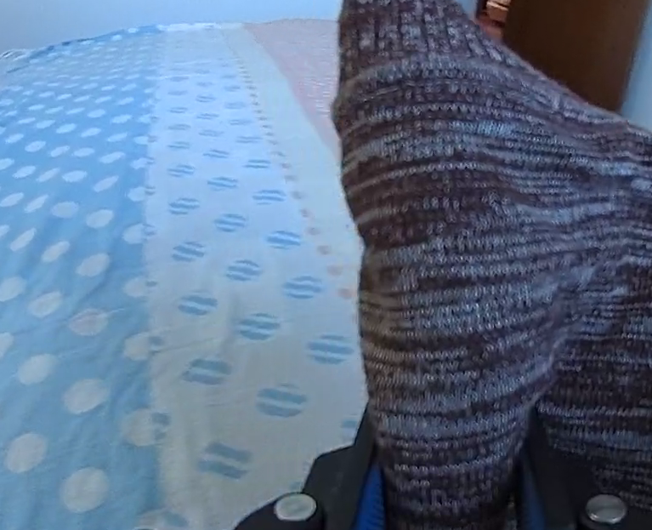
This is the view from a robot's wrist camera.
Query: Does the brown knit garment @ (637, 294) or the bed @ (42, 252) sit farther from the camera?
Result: the bed
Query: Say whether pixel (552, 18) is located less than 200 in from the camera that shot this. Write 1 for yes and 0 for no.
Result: 1
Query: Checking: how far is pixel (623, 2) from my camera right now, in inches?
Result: around 72 in
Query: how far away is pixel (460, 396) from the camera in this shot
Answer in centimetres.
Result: around 9 cm
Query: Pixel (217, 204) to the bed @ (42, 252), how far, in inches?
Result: around 7 in
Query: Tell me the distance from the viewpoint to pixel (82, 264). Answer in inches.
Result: around 16 in
